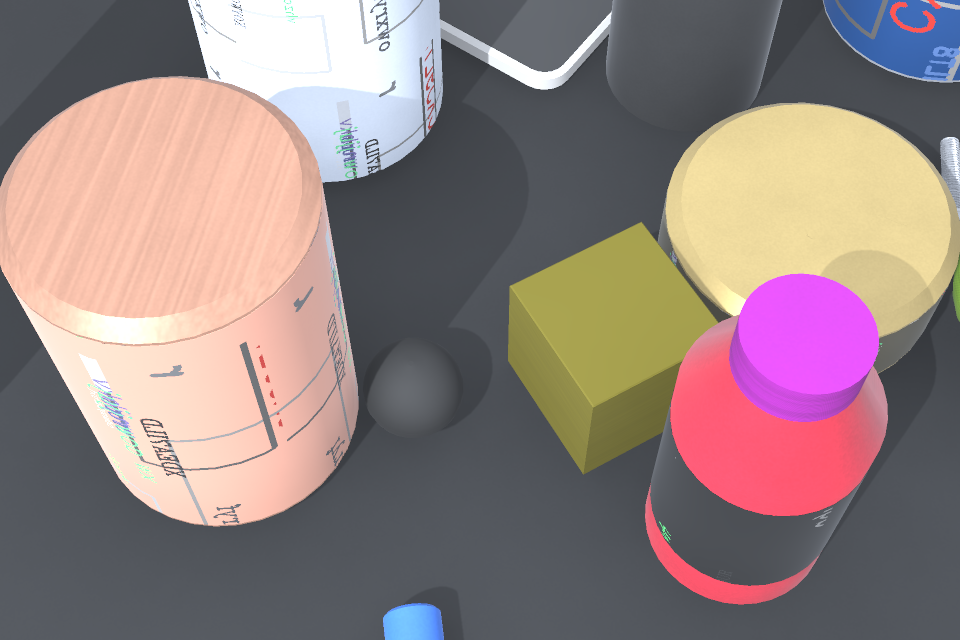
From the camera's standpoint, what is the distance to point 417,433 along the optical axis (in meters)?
0.383

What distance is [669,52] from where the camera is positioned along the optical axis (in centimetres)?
42.3

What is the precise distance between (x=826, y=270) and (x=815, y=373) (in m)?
0.102

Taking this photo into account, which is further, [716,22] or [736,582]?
[716,22]

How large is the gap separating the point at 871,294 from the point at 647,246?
0.064m

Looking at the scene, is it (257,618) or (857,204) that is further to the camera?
(857,204)

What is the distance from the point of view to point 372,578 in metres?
0.376

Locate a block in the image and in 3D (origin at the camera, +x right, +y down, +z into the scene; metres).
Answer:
(605, 342), at (0.033, 0.006, 0.365)

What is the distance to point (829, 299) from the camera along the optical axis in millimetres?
299

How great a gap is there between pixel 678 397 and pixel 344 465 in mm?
114

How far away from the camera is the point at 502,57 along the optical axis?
1.514ft

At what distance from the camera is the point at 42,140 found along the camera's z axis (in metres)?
0.315

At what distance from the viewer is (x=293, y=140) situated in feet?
1.034

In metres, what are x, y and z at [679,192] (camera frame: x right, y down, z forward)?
(0.058, -0.037, 0.400)

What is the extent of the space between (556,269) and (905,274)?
9.8 cm

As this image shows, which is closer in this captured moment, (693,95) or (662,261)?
(662,261)

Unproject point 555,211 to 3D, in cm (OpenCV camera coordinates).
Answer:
(2.4, -3.5, 43.8)

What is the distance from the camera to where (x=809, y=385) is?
28.8 centimetres
